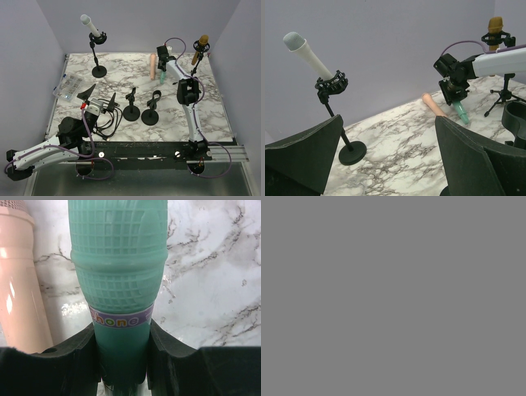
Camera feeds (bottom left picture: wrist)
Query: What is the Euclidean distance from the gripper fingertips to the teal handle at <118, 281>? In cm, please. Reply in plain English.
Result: Close to 8.5 centimetres.
